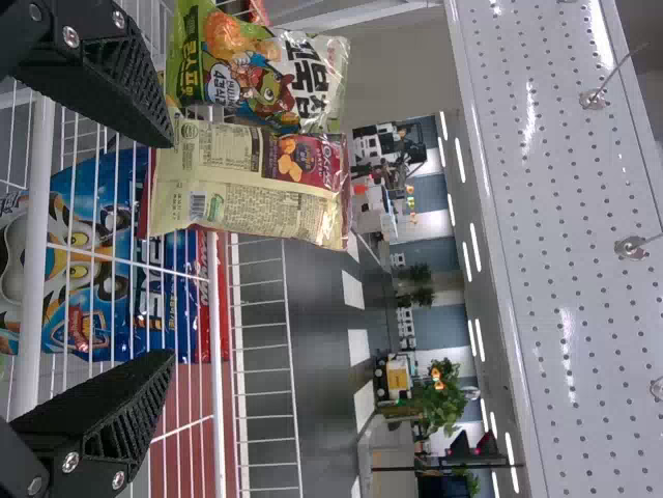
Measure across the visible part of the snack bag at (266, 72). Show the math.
Physical size: about 22.2 cm
Opposite edges: (169, 47), (344, 92)
Apparent size = sqrt((344 - 169)^2 + (92 - 47)^2) = 181 px
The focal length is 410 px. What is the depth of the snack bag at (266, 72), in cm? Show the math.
Depth = focal length * physical size / apparent size = 410 * 22.2 / 181 = 50.3 cm
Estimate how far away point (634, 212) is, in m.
0.428
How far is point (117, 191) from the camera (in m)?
0.497
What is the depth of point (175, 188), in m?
0.419
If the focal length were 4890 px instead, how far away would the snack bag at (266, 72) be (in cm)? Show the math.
Depth = focal length * physical size / apparent size = 4890 * 22.2 / 181 = 599.8 cm
